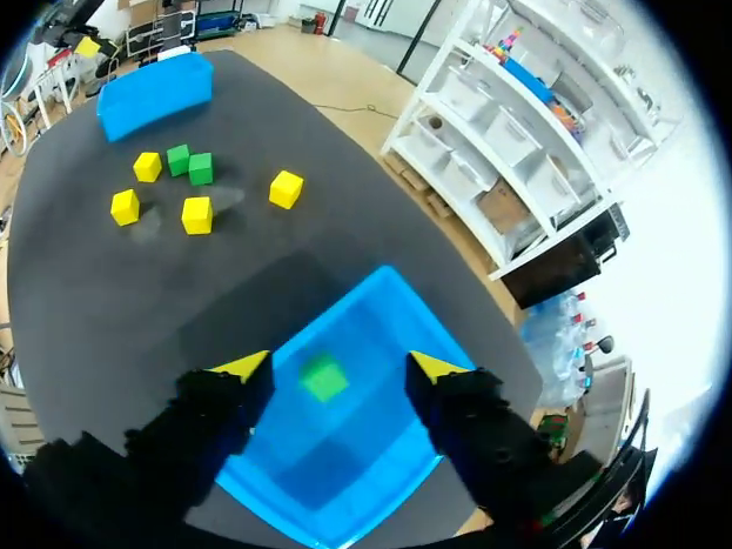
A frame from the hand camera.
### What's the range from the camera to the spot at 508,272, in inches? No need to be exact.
approximately 55 in

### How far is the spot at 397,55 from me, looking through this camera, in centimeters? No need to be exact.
approximately 228 cm

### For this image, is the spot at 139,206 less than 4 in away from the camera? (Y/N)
N

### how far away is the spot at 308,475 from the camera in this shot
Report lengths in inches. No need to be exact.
approximately 7 in

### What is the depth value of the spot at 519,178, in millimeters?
approximately 1053 mm

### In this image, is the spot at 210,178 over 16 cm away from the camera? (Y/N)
Y

